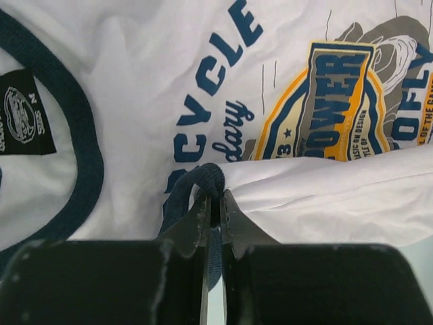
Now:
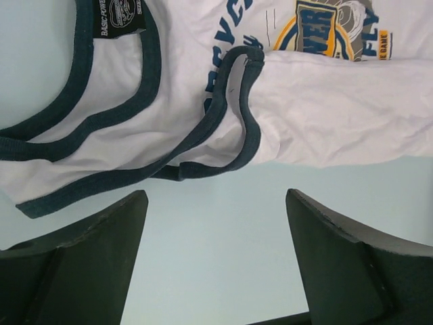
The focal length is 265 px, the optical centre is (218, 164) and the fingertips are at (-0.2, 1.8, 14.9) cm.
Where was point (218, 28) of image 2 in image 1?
[182, 112]
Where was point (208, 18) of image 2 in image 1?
[167, 97]
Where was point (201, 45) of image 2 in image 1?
[155, 140]
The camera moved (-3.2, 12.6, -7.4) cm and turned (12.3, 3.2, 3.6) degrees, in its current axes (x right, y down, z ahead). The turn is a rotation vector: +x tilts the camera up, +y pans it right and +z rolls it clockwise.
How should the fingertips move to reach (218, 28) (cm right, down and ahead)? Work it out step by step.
Match in image 1: (182, 112)
Lens distortion: small
With the camera's turn undone = (182, 112) rotated by (-12.3, -3.2, -3.6) degrees = (166, 172)
Shift in y = 172 - 28 = 144 px
Pixels from centre = 172 - 164 = 8 px
Depth = (focal length * move down - pixels from centre * move ahead) / shift = (265 * 12.6 - 8 * (-7.4)) / 144 = (3339 - (-59.2)) / 144 = 3398.2 / 144 = 23.6 cm
Right of the camera = (x - centre x) * depth / focal length = (218 - 218) * 23.6 / 265 = 0.0 cm
Down from the camera = (y - centre y) * depth / focal length = (28 - 164) * 23.6 / 265 = -12.1 cm
From the fingertips = (right, down, depth) - fingertips = (0.0, -12.1, 23.6) - (-0.2, 1.8, 14.9) = (0.2, -13.9, 8.7) cm
Between the fingers? no
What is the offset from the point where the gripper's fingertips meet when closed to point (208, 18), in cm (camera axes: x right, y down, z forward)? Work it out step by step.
Match in image 1: (167, 97)
Lens distortion: small
With the camera's turn undone = (167, 97) rotated by (-12.3, -3.2, -3.6) degrees = (151, 158)
Shift in y = 158 - 18 = 140 px
Pixels from centre = 158 - 164 = -6 px
Depth = (focal length * move down - pixels from centre * move ahead) / shift = (265 * 12.6 - (-6) * (-7.4)) / 140 = (3339 - 44.4) / 140 = 3294.6 / 140 = 23.5 cm
Right of the camera = (x - centre x) * depth / focal length = (208 - 218) * 23.5 / 265 = -0.9 cm
Down from the camera = (y - centre y) * depth / focal length = (18 - 164) * 23.5 / 265 = -12.9 cm
From the fingertips = (right, down, depth) - fingertips = (-0.9, -12.9, 23.5) - (-0.2, 1.8, 14.9) = (-0.7, -14.7, 8.6) cm
Between the fingers? no
